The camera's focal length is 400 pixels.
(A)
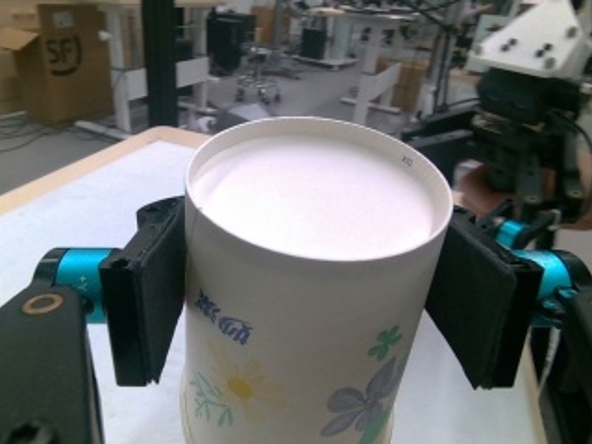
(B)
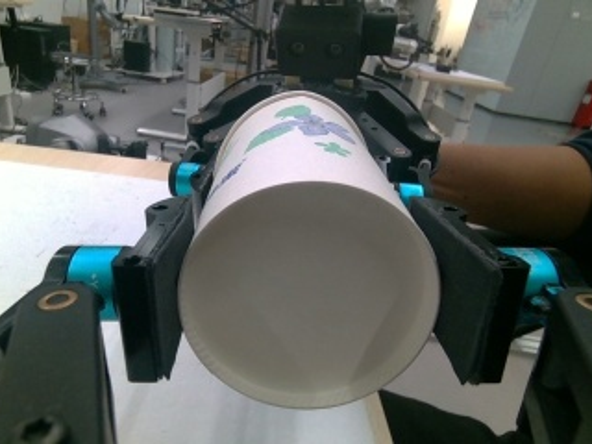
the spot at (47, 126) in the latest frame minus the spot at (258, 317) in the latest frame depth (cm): 164.0
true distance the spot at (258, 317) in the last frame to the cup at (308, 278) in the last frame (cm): 1.3
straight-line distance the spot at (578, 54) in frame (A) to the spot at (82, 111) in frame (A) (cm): 268.6
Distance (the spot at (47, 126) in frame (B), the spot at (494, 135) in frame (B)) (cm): 410.3
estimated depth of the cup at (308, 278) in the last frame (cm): 8.0
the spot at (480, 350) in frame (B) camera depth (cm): 7.9
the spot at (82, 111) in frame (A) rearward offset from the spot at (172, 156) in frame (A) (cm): 180.8
